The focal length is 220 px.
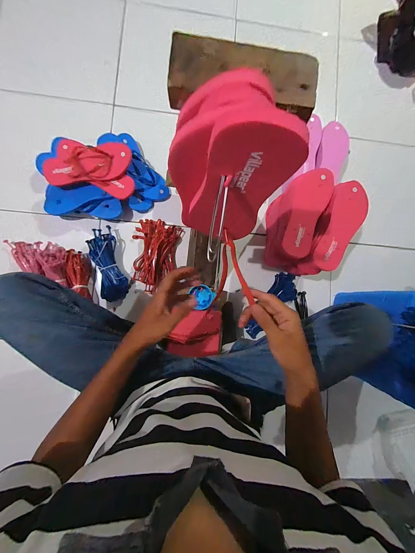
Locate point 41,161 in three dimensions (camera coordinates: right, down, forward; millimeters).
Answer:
(-492, -340, 653)

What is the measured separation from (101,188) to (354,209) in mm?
704

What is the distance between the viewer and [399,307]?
53.5 centimetres

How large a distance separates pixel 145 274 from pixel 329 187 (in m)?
0.574

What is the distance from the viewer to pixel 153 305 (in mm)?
362

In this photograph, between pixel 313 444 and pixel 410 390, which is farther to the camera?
pixel 410 390

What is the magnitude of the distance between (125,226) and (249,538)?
72.3 cm

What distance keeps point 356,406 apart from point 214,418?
2.229ft

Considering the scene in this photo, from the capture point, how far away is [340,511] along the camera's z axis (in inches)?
8.90

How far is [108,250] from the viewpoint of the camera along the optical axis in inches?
26.47

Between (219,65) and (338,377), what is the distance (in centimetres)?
50.6

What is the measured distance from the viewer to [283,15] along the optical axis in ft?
3.467

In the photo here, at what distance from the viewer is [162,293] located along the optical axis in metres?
0.361

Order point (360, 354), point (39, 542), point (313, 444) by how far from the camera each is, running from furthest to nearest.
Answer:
point (360, 354) > point (313, 444) > point (39, 542)

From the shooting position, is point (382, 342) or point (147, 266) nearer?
point (382, 342)

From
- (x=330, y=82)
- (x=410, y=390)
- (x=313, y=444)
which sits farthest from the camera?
(x=330, y=82)

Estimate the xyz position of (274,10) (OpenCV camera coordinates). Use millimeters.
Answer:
(322, -1280, 1057)

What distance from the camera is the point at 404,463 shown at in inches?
26.65

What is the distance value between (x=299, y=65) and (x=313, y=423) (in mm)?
446

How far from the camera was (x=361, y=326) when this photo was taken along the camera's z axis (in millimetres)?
408

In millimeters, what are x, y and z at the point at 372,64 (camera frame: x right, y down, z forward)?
(621, -799, 831)

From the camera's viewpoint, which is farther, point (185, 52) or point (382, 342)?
point (382, 342)

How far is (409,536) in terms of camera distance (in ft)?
1.980
